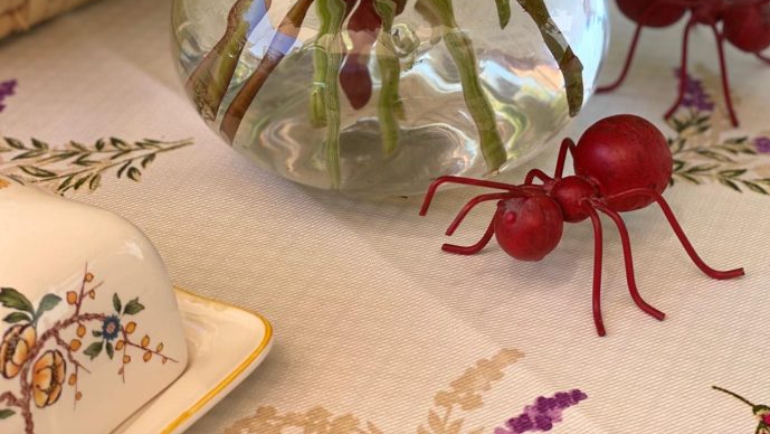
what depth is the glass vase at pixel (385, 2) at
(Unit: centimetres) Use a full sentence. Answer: The z-distance from the camera to the glass vase at pixel (385, 2) is 56.2 centimetres.
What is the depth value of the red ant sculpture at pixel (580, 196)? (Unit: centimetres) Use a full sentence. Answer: Seen from the camera, the red ant sculpture at pixel (580, 196) lies at a depth of 56.6 centimetres.
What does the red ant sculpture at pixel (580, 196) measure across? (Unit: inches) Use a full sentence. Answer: The red ant sculpture at pixel (580, 196) is approximately 2.2 inches in width.
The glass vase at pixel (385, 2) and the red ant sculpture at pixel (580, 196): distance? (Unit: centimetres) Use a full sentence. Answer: The direct distance between the glass vase at pixel (385, 2) and the red ant sculpture at pixel (580, 196) works out to 7.9 centimetres.
